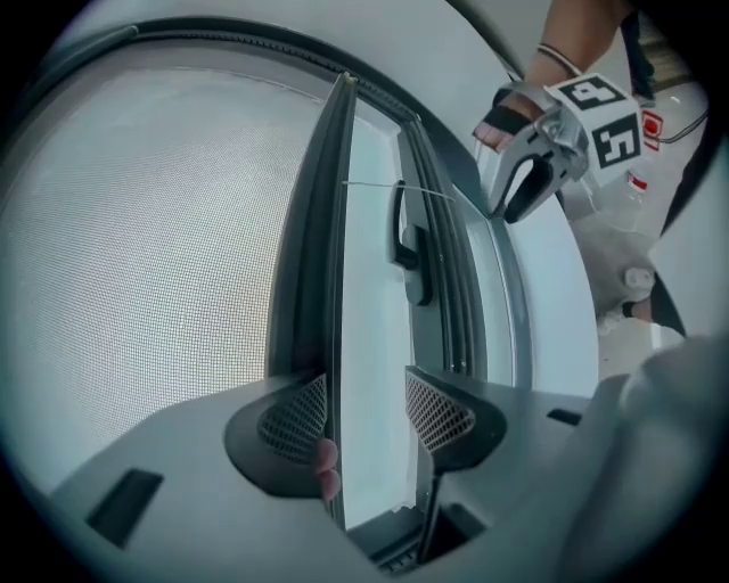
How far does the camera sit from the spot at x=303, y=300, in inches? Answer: 3.7 in.
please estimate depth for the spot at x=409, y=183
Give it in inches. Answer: 11.3 in.
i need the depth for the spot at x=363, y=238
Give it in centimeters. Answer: 23.0 cm.
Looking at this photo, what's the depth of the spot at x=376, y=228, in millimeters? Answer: 248 mm.
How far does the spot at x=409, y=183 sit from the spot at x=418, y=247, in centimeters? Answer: 15.2 cm.
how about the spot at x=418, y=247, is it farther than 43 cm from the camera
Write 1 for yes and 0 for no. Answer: 0
